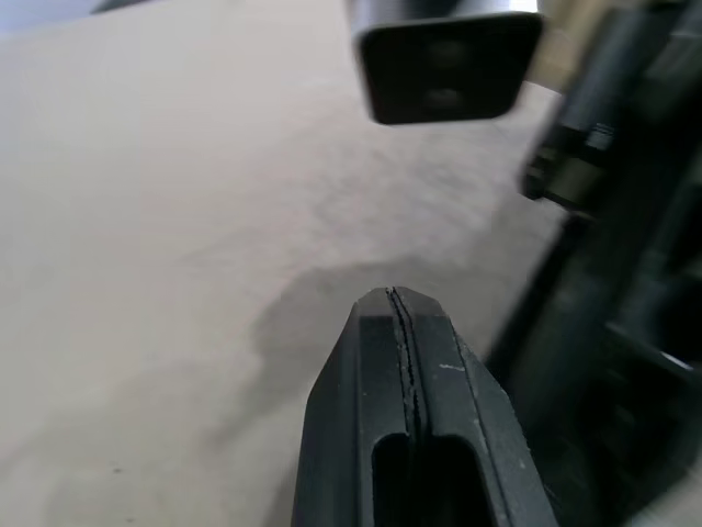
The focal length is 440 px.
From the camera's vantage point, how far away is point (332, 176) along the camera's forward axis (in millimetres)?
221

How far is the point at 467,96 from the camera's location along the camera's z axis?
0.104 m

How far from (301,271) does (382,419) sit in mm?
129

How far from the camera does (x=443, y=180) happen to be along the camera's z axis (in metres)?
0.207

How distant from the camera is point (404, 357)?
0.070m

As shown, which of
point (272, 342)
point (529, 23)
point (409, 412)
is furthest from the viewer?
point (272, 342)

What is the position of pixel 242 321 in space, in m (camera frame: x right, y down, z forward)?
(-0.044, 0.023, 0.173)

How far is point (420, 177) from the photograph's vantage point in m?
0.211

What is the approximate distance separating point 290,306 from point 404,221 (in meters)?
0.063

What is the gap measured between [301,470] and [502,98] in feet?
0.297

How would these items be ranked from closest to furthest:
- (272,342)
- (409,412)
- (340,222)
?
(409,412) < (272,342) < (340,222)

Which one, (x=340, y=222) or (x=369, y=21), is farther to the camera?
(x=340, y=222)

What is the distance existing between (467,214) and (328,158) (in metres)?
0.083

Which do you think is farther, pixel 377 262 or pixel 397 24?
pixel 377 262

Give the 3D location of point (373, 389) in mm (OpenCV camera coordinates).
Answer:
(3, 18, 64)

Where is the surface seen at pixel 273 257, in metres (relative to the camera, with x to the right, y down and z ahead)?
(-0.035, -0.003, 0.193)

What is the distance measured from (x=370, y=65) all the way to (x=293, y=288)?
10.3cm

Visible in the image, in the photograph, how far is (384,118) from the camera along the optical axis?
0.366 feet

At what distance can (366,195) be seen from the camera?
0.683ft

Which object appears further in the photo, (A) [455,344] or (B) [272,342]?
(B) [272,342]

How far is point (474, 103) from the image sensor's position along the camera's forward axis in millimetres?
105

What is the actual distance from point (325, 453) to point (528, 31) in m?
0.089

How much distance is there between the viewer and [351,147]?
234 mm
